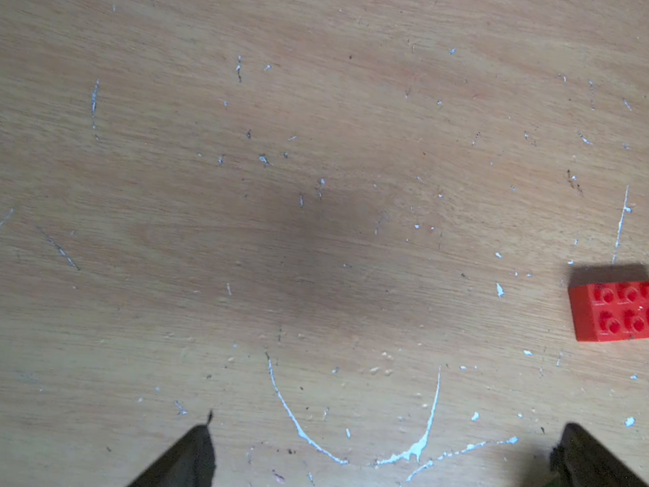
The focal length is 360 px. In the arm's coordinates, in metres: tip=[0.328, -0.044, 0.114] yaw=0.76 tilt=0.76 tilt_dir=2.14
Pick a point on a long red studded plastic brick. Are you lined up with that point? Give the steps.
Long red studded plastic brick: pixel (616, 311)
Going straight down, the gripper lands at: (341, 392)
Gap right in the image ≈ 0.162 m
Gap up in the image ≈ 0.042 m
Image right, in the arm's axes = (cos(yaw), sin(yaw)) = (cos(0.76), sin(0.76)) = (0.725, 0.689)
Image up, in the arm's axes = (-sin(yaw), cos(yaw)) = (-0.689, 0.725)
Move = gap right · image right + gap up · image up = 0.162 · (0.725, 0.689) + 0.042 · (-0.689, 0.725) = (0.089, 0.142) m
New position = tip + move = (0.328, -0.044) + (0.089, 0.142) = (0.417, 0.098) m
Length of the move = √(0.089² + 0.142²) = 0.168 m
Lined up (within 0.02 m)? 0.168 ≥ 0.02, so no
